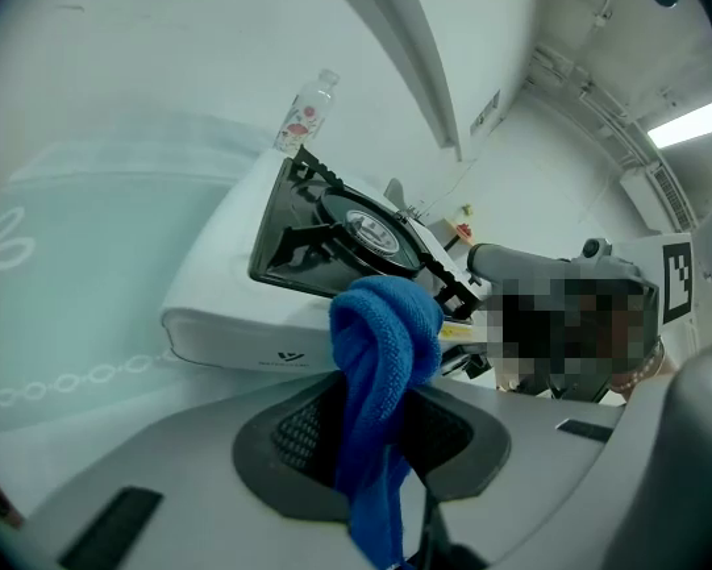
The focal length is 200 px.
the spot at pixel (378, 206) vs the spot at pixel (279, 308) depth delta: 17 centimeters
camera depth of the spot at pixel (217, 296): 8 centimeters
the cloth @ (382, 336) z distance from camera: 8 centimeters
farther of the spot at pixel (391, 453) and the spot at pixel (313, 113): the spot at pixel (313, 113)
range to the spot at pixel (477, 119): 141 centimeters
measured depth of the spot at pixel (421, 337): 8 centimeters
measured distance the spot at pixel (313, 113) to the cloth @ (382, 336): 42 centimeters
